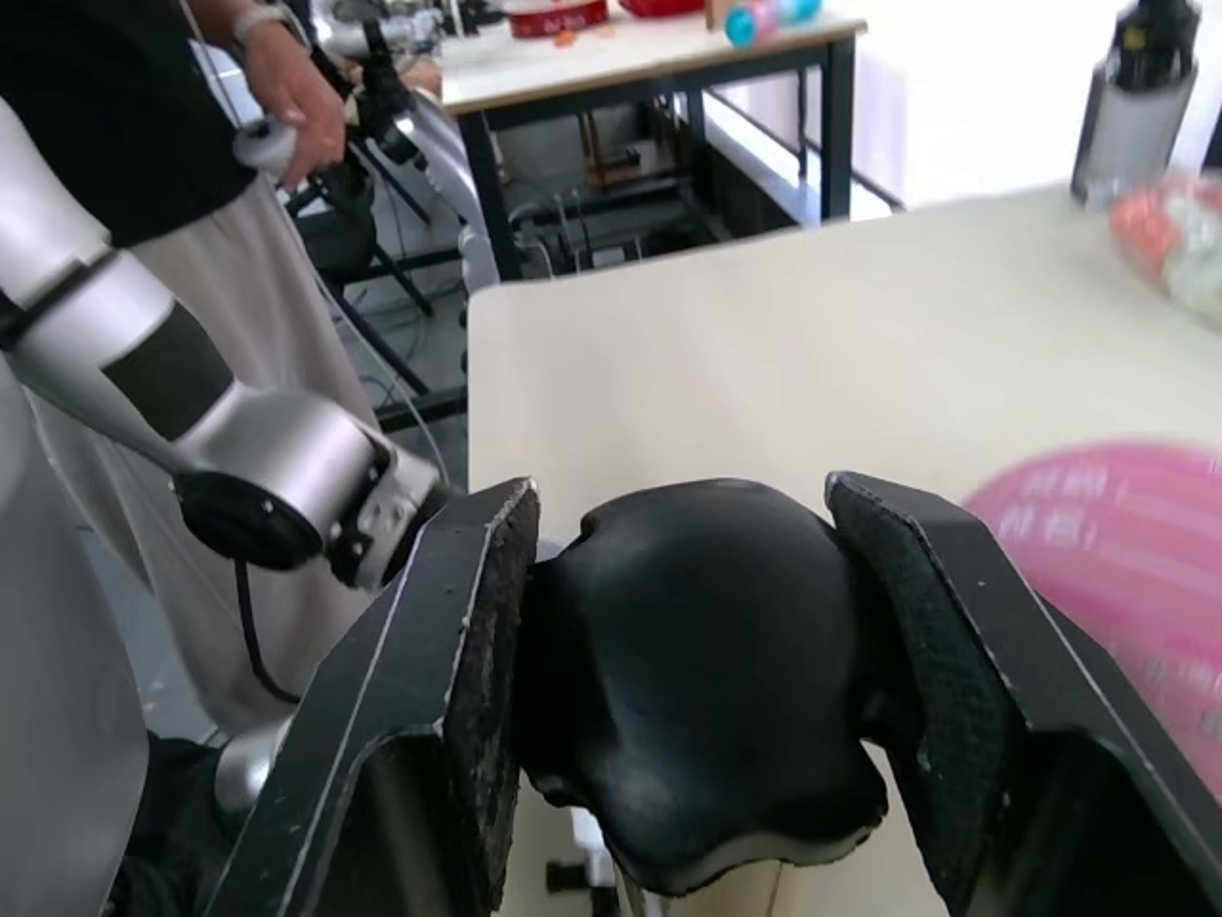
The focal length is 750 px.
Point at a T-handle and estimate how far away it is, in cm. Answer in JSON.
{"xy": [699, 719], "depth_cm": 6.9}
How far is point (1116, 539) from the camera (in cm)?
25.1
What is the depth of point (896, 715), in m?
0.072
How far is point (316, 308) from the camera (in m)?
0.877
